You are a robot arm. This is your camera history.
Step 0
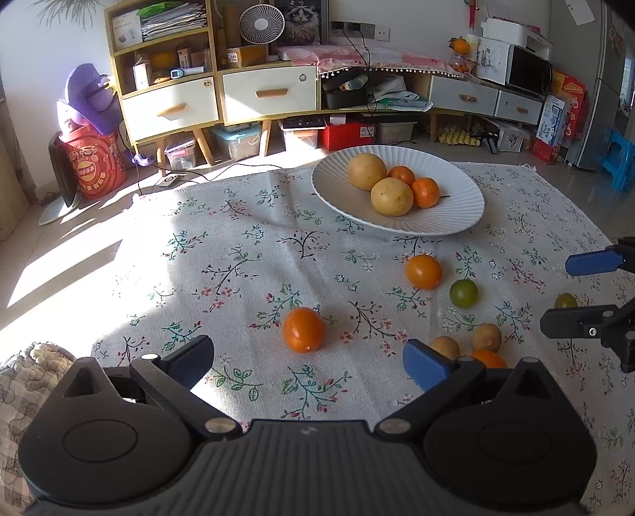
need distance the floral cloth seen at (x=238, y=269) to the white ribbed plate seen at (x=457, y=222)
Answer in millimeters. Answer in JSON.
{"estimate_mm": 230}
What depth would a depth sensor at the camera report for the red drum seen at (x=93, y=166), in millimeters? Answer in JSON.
{"estimate_mm": 959}
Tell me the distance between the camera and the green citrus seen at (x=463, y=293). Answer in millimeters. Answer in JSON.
{"estimate_mm": 237}
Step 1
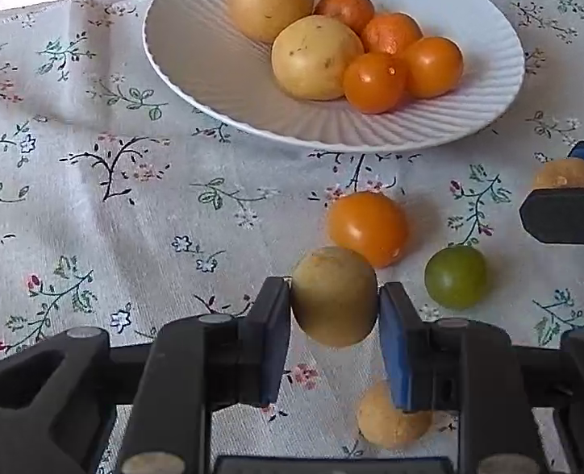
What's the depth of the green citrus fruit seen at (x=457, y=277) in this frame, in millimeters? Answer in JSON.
{"estimate_mm": 238}
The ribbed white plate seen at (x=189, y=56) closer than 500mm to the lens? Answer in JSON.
{"estimate": true}
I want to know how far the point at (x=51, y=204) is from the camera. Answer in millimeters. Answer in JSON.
{"estimate_mm": 260}
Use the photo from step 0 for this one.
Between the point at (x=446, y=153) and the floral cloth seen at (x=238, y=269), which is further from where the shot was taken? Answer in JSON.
{"estimate": "point at (x=446, y=153)"}
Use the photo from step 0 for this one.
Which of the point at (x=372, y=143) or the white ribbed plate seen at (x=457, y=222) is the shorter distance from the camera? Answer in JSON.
{"estimate": "white ribbed plate seen at (x=457, y=222)"}
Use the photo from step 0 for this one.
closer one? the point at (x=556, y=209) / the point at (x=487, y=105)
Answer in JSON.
{"estimate": "point at (x=556, y=209)"}
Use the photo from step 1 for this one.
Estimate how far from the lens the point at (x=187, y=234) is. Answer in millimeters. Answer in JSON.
{"estimate_mm": 260}
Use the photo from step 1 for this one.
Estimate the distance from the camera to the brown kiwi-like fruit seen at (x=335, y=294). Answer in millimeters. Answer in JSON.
{"estimate_mm": 145}
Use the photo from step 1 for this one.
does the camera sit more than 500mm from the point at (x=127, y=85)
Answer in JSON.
{"estimate": false}
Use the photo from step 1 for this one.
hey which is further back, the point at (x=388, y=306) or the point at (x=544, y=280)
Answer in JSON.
{"estimate": "point at (x=544, y=280)"}
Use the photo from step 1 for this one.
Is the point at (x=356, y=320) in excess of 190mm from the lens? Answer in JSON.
{"estimate": false}
